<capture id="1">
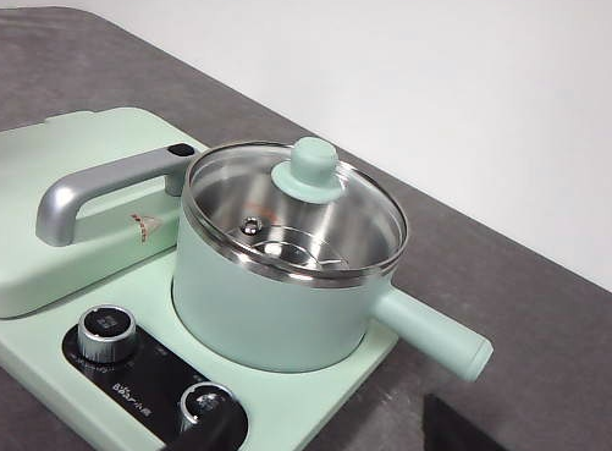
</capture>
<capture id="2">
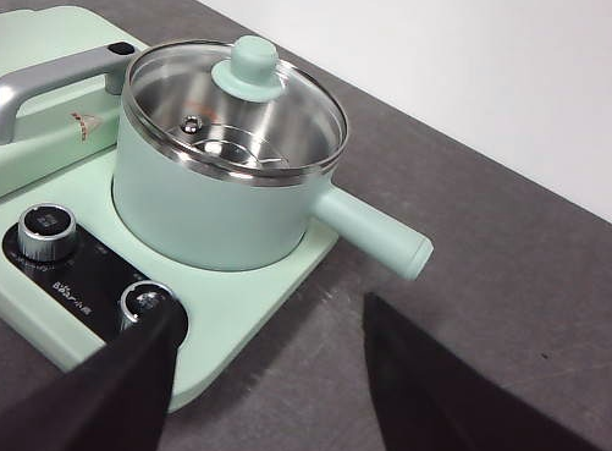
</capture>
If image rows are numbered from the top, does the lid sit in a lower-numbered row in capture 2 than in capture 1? Yes
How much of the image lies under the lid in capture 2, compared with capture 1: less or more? More
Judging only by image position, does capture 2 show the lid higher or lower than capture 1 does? Higher
